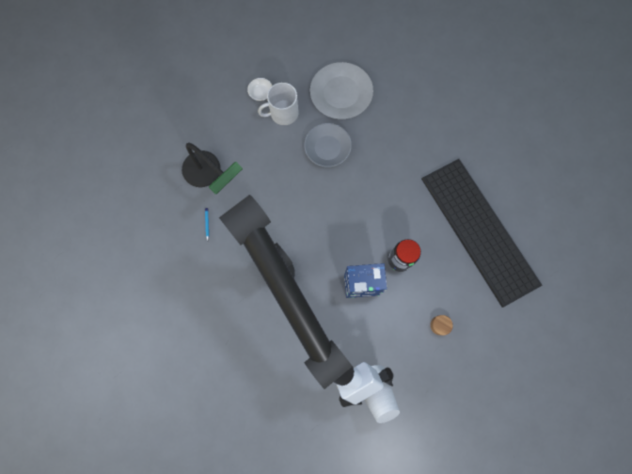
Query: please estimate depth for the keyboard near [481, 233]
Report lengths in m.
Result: About 1.30 m
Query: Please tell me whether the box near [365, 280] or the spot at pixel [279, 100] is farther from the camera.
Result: The spot at pixel [279, 100]
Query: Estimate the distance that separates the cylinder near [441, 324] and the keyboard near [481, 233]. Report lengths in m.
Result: About 0.29 m
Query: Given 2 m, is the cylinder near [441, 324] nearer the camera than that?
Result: Yes
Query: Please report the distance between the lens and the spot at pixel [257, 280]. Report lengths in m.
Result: About 1.29 m
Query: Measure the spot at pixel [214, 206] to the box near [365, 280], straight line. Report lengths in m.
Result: About 0.52 m
